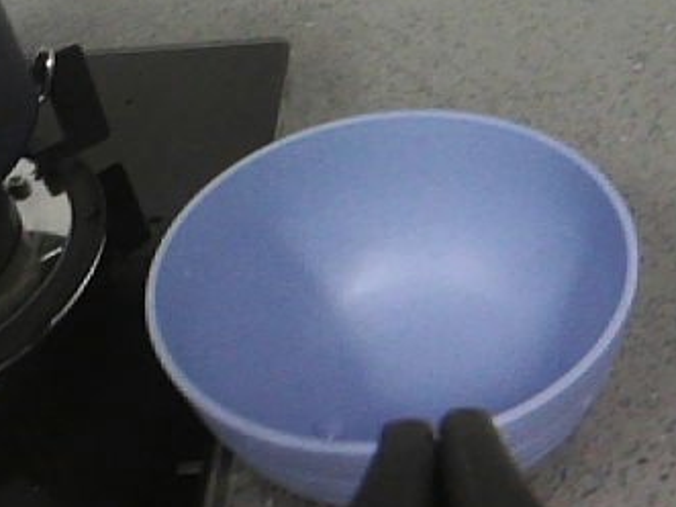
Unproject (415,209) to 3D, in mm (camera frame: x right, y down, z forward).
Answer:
(29, -17, 379)

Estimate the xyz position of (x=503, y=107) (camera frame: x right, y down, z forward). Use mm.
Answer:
(81, -71, 481)

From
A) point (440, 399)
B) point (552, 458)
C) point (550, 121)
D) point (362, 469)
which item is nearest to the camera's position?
point (362, 469)

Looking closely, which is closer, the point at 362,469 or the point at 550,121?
the point at 362,469

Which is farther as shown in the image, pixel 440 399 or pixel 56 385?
pixel 56 385

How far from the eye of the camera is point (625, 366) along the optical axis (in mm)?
353

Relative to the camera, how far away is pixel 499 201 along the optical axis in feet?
1.188

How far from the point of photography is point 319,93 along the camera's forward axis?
51.2 cm

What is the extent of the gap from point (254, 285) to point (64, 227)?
0.388 feet

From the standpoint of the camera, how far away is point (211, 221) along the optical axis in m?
0.346

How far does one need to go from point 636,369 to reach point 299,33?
0.292 m

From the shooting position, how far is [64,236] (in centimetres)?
43.7

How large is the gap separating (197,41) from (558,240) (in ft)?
0.965

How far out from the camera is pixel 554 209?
0.342 m

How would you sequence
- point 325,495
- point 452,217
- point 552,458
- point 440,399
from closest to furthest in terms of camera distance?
point 325,495, point 552,458, point 440,399, point 452,217

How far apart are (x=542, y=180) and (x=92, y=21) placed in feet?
1.139

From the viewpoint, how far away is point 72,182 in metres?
0.460

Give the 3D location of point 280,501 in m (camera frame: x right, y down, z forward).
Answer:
(-0.018, 0.081, 0.336)

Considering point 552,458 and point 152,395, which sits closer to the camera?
point 552,458

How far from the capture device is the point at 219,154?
0.479m

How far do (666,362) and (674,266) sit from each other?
0.050 meters

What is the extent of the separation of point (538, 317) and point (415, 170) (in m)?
0.072

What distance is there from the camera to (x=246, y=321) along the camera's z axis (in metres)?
0.354
